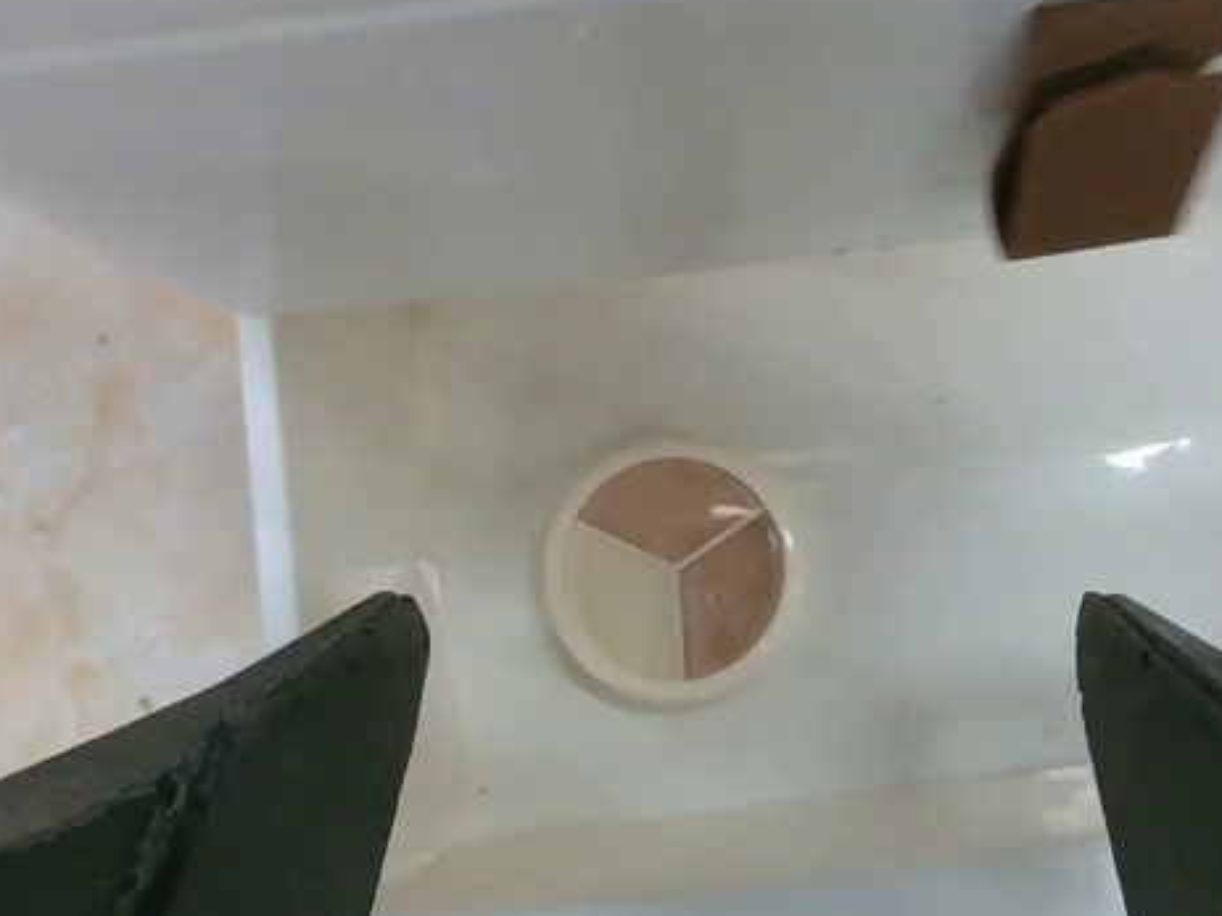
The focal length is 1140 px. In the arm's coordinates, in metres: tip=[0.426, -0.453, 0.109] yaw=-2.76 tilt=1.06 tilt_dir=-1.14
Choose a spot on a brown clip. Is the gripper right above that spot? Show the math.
Brown clip: pixel (1117, 98)
Going straight down, the gripper lands at: (774, 635)
Gap right in the picture ≈ 0.041 m
Gap up in the picture ≈ 0.047 m
Picture right, in the arm's axes = (cos(yaw), sin(yaw)) = (cos(-2.76), sin(-2.76)) = (-0.928, -0.372)
Picture up, in the arm's axes = (-sin(yaw), cos(yaw)) = (0.372, -0.928)
Move = gap right × picture right + gap up × picture up = 0.041 × (-0.928, -0.372) + 0.047 × (0.372, -0.928) = (-0.021, -0.059) m
Target = tip + move = (0.426, -0.453) + (-0.021, -0.059) = (0.405, -0.512) m
Length of the move = √((-0.021)² + (-0.059)²) = 0.063 m
Lined up (within 0.02 m)? 0.063 ≥ 0.02, so no
